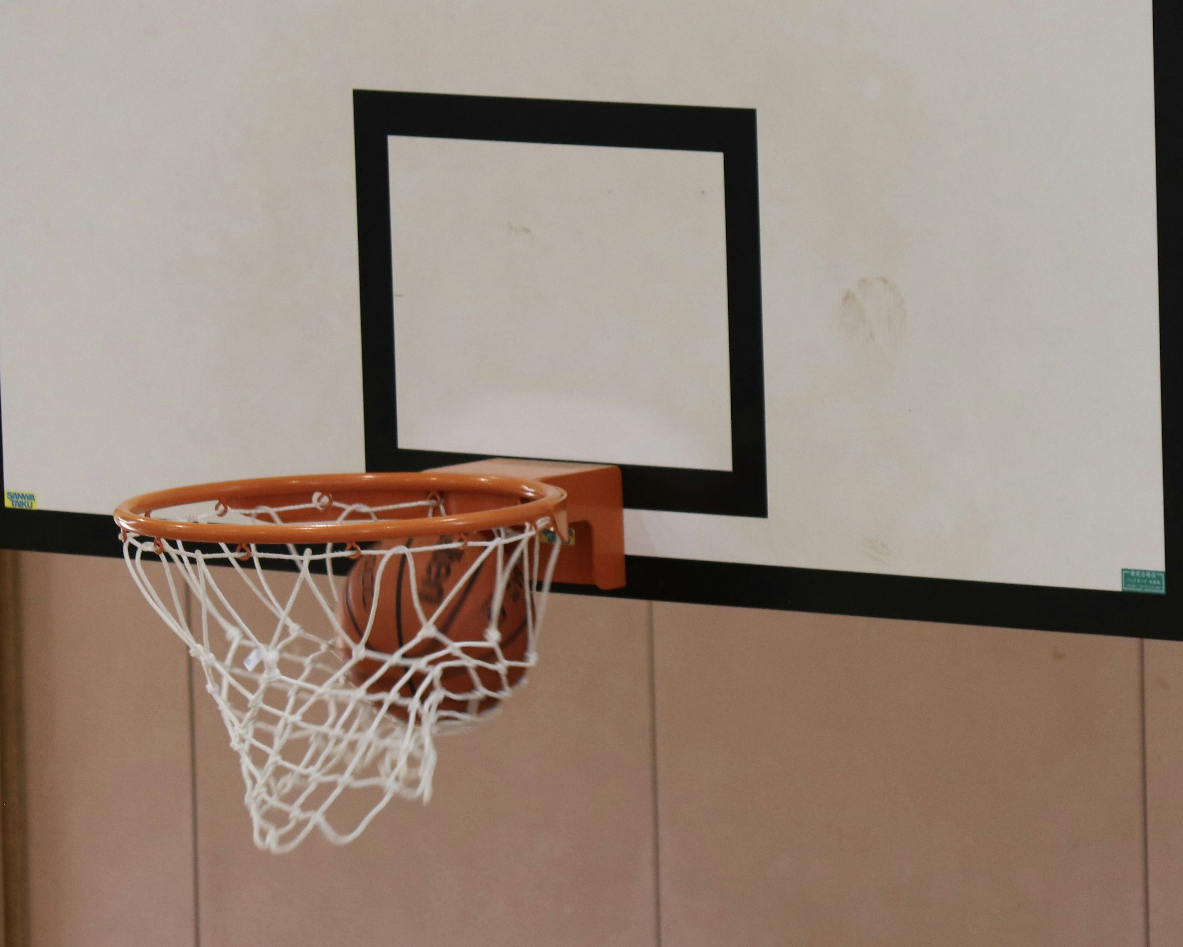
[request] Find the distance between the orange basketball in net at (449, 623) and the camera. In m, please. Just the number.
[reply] 2.34
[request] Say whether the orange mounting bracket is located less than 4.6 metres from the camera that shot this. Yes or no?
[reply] Yes
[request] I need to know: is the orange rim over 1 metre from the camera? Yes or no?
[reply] Yes
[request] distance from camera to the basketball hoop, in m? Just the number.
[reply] 2.38
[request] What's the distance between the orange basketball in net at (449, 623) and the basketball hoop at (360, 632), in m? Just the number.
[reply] 0.11
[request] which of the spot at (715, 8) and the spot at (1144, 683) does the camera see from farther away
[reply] spot at (1144, 683)
